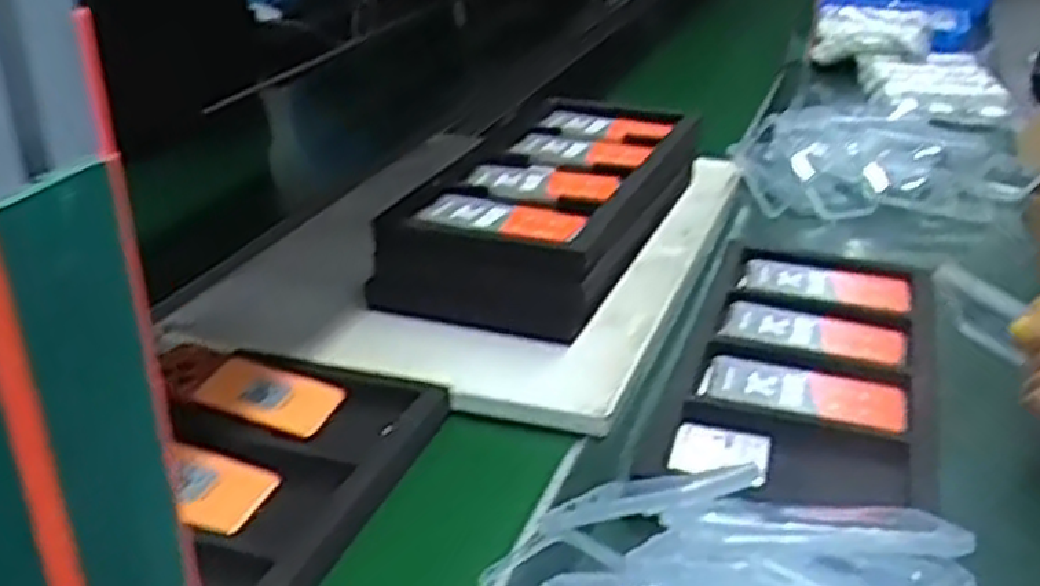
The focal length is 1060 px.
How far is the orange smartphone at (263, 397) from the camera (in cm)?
91.9
